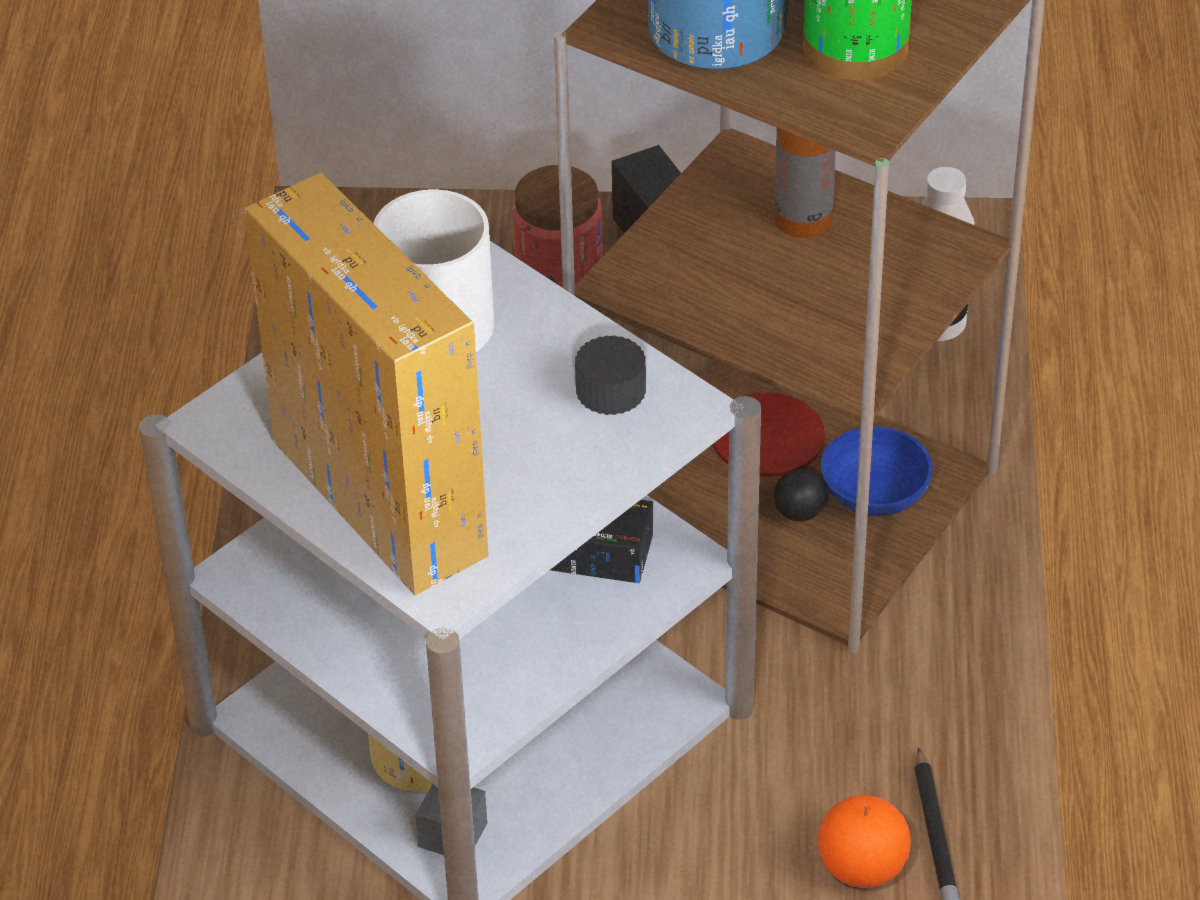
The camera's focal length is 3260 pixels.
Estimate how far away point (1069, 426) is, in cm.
359.9
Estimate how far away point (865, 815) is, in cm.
221.3
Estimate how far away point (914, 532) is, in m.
2.467
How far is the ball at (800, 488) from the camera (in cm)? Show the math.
True size ≈ 3.9 cm
Endpoints: (800, 469), (800, 521)
Apparent size = 521 - 469 = 52 px
Depth = focal length × true size / apparent size = 3260 × 3.9 / 52 = 244.5 cm
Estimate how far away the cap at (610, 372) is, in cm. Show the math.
True size ≈ 5.2 cm
Endpoints: (610, 336), (610, 413)
Apparent size = 413 - 336 = 77 px
Depth = focal length × true size / apparent size = 3260 × 5.2 / 77 = 220.2 cm
